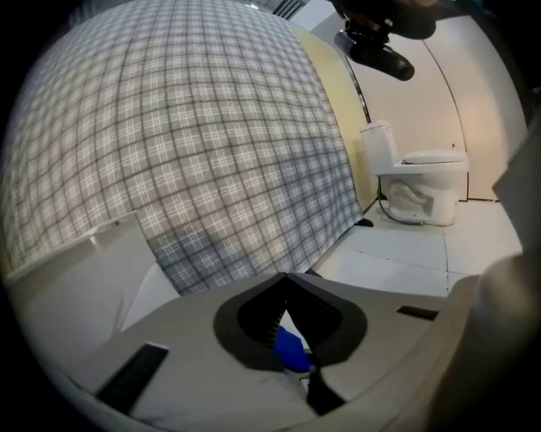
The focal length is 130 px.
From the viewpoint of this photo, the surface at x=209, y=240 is 13.1 inches away.
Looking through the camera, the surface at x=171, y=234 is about 11.0 inches away.
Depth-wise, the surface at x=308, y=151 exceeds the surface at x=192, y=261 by 5.6 inches.
